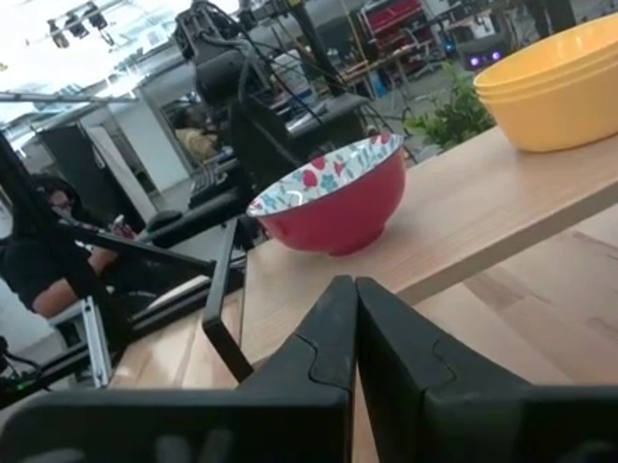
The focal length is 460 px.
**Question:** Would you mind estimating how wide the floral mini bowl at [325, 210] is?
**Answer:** 94 millimetres wide.

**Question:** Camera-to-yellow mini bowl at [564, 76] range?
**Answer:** About 274 millimetres from the camera.

